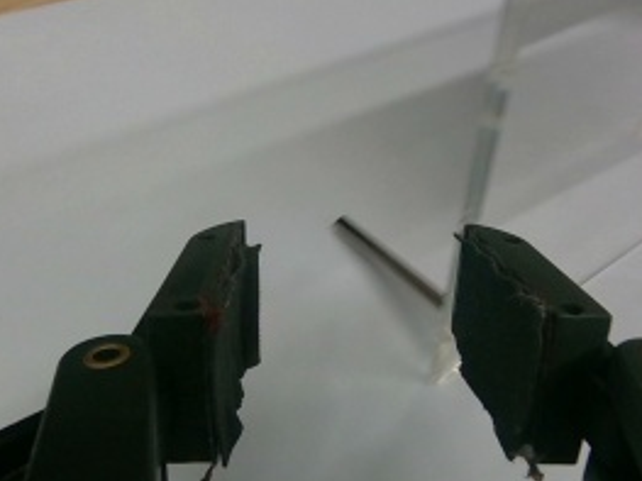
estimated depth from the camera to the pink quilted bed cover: no pink quilted bed cover visible
